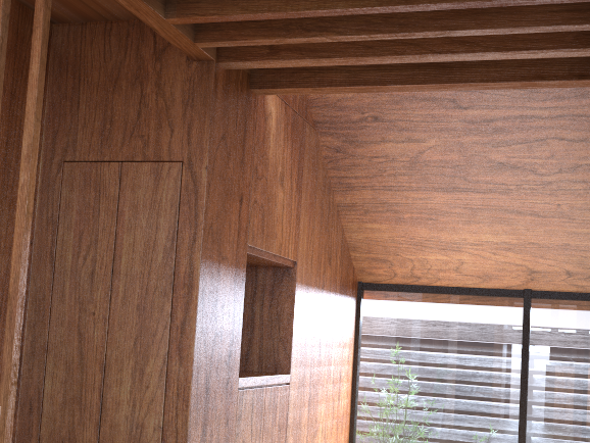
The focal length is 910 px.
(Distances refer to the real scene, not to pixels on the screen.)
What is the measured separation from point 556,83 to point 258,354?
7.37 feet

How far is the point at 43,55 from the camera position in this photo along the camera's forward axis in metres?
2.71

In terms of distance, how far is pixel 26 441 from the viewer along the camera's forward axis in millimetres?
3939

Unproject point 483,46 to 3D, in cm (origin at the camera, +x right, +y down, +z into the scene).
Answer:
(74, -69, 363)

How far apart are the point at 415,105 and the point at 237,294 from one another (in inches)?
65.6

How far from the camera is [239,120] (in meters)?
4.23

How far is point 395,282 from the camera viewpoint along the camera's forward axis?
6593 mm

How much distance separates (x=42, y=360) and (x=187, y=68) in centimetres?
144

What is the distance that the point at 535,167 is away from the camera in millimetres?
5385

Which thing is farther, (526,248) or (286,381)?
(526,248)

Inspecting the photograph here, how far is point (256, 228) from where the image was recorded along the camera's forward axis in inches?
177

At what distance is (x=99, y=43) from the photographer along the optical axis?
411 cm

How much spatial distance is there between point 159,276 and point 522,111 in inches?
92.2

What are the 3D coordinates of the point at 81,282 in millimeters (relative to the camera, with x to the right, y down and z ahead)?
(-948, 269, 3969)

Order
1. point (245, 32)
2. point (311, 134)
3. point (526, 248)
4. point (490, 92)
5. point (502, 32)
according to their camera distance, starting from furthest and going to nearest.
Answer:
point (526, 248), point (311, 134), point (490, 92), point (245, 32), point (502, 32)

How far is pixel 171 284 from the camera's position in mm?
3844

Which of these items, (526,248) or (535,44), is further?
(526,248)

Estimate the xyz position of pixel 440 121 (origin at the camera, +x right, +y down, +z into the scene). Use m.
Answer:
(0.83, -0.57, 5.24)

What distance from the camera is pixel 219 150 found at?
400 centimetres

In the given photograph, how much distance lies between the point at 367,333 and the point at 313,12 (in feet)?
12.2

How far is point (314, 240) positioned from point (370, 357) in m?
1.46

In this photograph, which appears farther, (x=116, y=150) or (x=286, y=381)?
(x=286, y=381)

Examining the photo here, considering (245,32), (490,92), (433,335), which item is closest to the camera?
(245,32)
